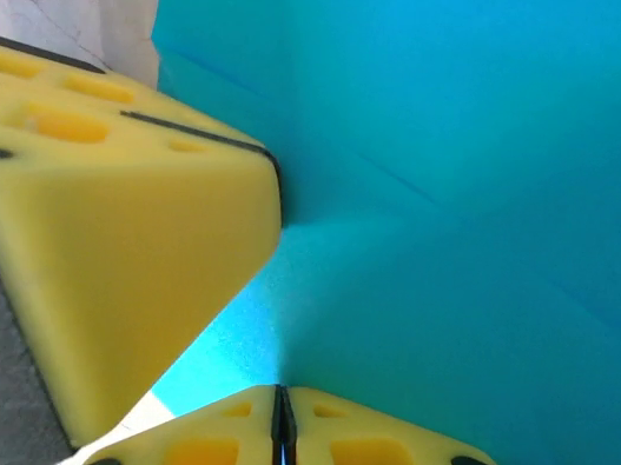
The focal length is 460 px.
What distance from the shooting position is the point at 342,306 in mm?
74

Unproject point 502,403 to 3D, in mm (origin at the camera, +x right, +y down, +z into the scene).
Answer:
(26, 23, 64)

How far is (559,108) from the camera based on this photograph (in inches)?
1.87

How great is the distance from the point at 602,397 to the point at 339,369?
0.124 ft

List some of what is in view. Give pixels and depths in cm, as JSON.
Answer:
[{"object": "paper", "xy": [473, 127], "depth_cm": 5.3}]

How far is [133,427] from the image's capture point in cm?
15.0

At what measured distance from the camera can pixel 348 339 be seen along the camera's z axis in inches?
3.00

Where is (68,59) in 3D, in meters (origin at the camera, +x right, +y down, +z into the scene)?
(-0.041, -0.030, 0.076)

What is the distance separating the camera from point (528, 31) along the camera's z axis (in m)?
0.047

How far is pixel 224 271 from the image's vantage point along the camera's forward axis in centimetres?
6.2

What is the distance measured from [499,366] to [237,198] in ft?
0.134

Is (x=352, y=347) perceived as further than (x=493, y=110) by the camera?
Yes

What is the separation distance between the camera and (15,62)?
0.065 m

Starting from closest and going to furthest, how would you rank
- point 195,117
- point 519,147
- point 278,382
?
point 519,147
point 195,117
point 278,382

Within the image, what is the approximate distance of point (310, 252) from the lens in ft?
0.243

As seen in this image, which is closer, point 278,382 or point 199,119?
point 199,119

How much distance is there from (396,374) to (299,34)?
0.052 meters

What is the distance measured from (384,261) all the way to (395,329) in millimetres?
11
